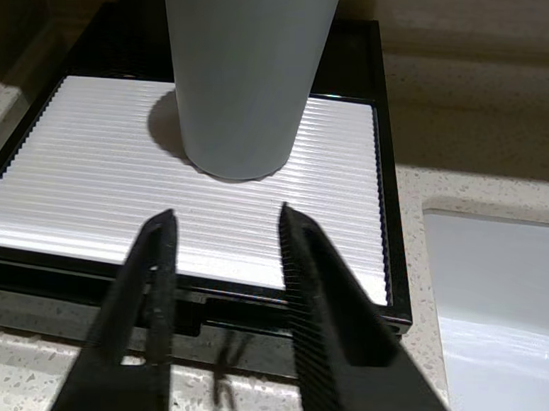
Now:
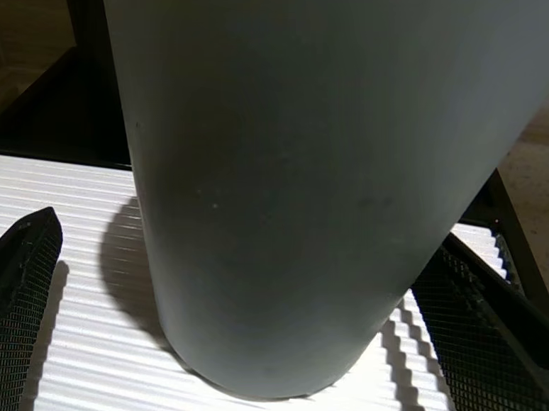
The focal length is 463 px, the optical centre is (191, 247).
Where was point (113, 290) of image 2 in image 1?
[157, 141]
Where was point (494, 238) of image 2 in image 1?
[371, 110]
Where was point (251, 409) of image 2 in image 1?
[231, 186]
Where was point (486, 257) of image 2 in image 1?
[365, 120]
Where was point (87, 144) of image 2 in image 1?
[129, 67]
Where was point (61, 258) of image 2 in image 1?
[126, 128]
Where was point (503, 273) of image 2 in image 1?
[373, 127]
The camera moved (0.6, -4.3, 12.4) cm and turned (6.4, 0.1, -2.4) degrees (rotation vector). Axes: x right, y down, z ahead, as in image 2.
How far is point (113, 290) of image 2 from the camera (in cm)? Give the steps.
Same point in image 1: (157, 141)
Lens distortion: small
Corrected for the turn = (157, 141) rotated by (-6.4, -0.1, 2.4) degrees = (160, 193)
Parallax in y = 193 - 290 = -97 px
Pixels from centre = 193 - 247 = -54 px
Depth = (focal length * move down - pixels from centre * move ahead) / parallax = (463 * (-4.3) - (-54) * 12.4) / (-97) = (-1990.9 - (-669.6)) / (-97) = -1321.3 / (-97) = 13.6 cm
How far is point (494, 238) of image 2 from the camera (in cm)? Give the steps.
Same point in image 1: (371, 110)
Lens distortion: small
Corrected for the turn = (371, 110) rotated by (-6.4, -0.1, 2.4) degrees = (370, 172)
Parallax in x = 370 - 494 = -124 px
Pixels from centre = 370 - 191 = 179 px
Depth = (focal length * move right - pixels from centre * move ahead) / parallax = (463 * 0.6 - 179 * 12.4) / (-124) = (277.8 - 2219.6) / (-124) = -1941.8 / (-124) = 15.7 cm
